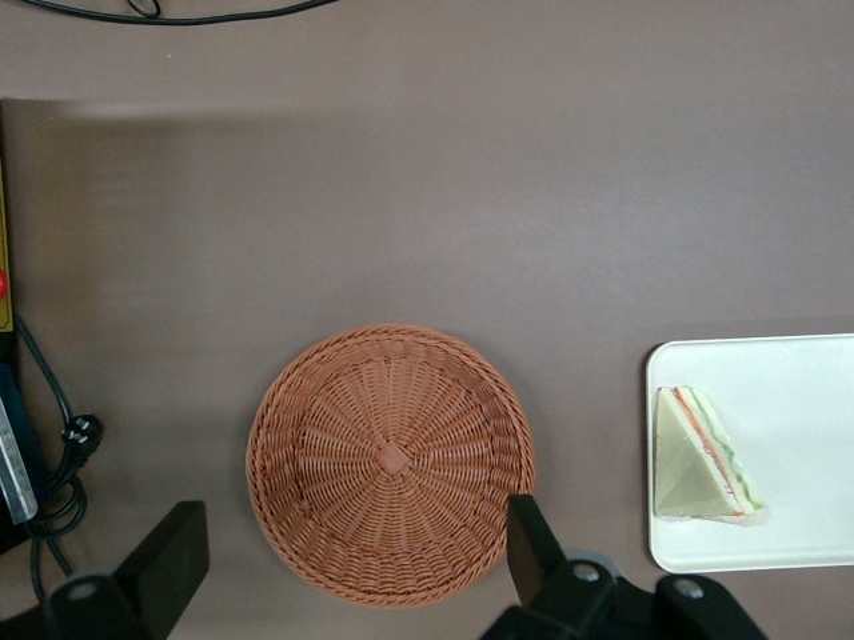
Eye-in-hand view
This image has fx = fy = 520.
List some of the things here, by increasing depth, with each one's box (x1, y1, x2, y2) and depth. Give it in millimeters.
1. sandwich: [654, 387, 763, 519], 550 mm
2. round wicker basket: [247, 324, 534, 608], 567 mm
3. white rectangular tray: [646, 335, 854, 572], 587 mm

